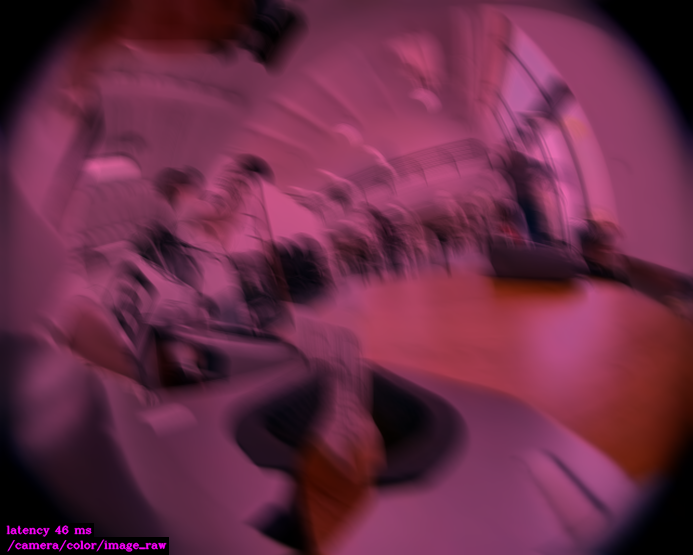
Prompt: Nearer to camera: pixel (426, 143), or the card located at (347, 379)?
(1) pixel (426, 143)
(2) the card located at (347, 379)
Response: (2)

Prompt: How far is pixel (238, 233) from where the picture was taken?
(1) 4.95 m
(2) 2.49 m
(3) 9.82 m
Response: (2)

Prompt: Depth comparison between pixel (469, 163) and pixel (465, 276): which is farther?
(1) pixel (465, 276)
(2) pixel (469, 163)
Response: (2)

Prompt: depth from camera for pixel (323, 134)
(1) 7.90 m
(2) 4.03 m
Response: (2)

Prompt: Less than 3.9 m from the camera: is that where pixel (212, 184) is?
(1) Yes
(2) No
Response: (1)

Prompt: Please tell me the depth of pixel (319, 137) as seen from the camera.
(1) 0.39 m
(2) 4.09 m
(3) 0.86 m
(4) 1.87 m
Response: (2)

